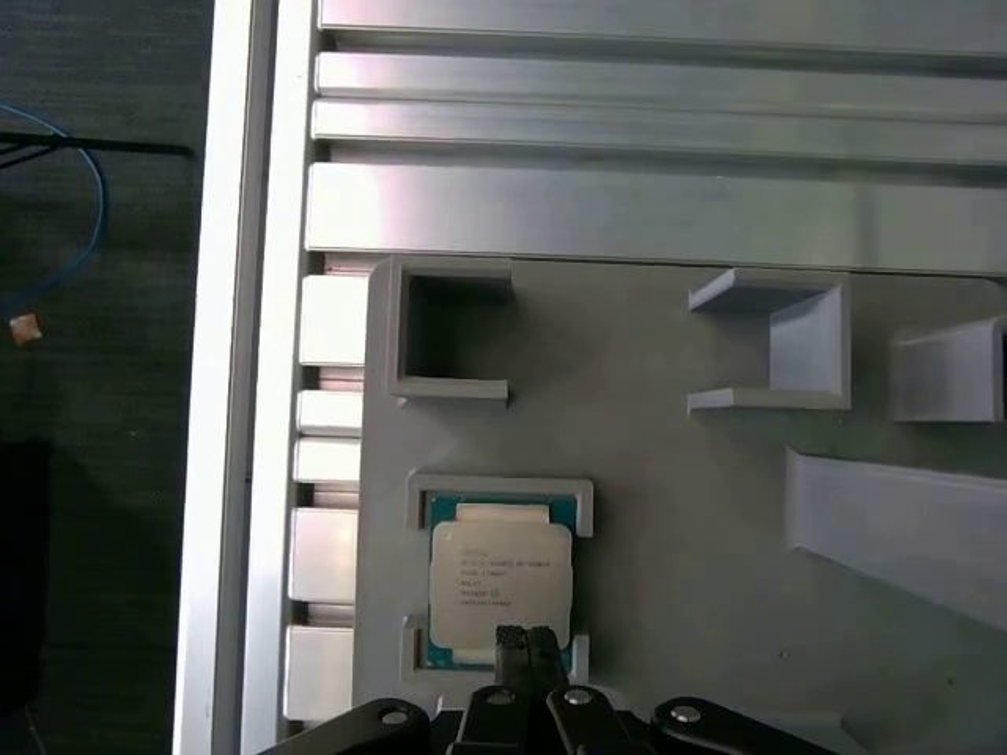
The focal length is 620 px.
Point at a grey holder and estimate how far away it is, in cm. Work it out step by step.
Pixel: (949, 368)
Endpoints: (948, 327), (948, 420)
Size in the image = 420 - 327 = 93 px
Actual size ~ 2.8 cm
Distance = focal length * actual size / size in the image = 620 * 2.8 / 93 = 18.7 cm
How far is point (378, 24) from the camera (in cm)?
21.8
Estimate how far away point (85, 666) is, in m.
1.027
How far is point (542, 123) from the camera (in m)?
0.217
